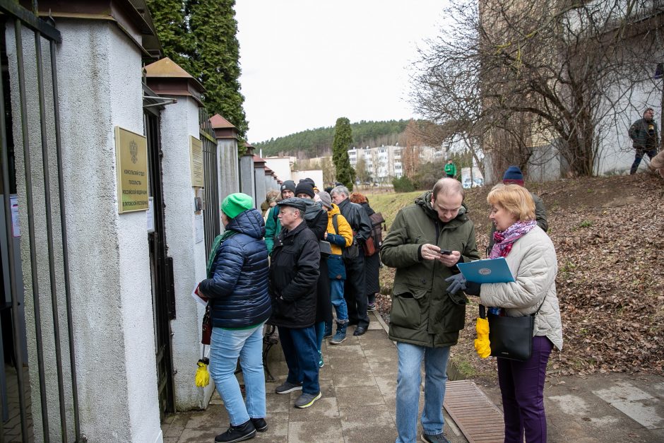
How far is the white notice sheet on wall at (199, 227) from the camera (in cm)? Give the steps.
Endpoints: (198, 214), (200, 242)
Real span ≈ 25.7 cm
Apparent span = √((200 − 198)² + (242 − 214)²) = 28 px
Focal length ≈ 480 px
Distance = focal length × real span / apparent span = 480 × 25.7 / 28 = 440.6 cm
